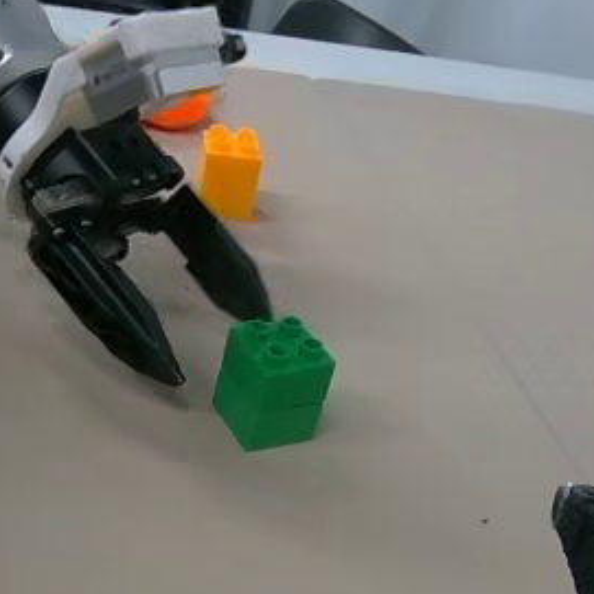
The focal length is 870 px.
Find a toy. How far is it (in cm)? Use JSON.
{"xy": [279, 371], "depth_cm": 31.4}
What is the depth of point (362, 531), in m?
0.306
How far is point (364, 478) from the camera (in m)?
0.328
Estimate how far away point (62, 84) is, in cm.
30.5
